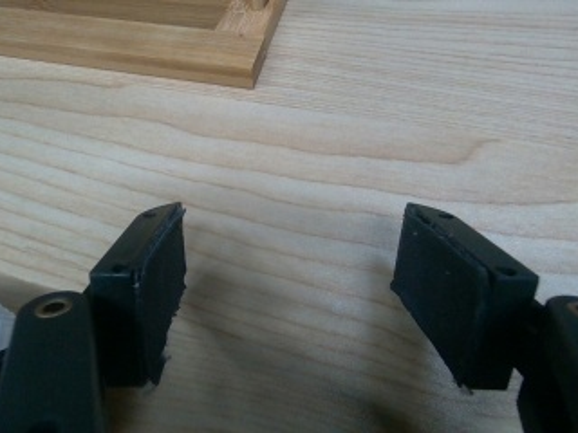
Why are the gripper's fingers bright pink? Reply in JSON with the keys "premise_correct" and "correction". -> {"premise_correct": false, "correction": "The gripper's fingers are black, not bright pink."}
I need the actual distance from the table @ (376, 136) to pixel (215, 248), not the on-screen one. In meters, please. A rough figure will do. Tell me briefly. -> That's roughly 0.07 m.
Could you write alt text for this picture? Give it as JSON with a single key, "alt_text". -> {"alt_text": "Two gripper fingers reach over a pale wood-grain surface, with the corner of a wooden frame-like object at the upper left."}
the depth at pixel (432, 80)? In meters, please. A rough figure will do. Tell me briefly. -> Roughly 0.15 m.
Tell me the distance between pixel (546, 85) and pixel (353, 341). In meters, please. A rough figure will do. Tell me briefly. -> Somewhere around 0.12 m.
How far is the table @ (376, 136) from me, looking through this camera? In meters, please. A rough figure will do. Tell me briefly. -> Its depth is about 0.14 m.
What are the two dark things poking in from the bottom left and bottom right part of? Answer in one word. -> Gripper
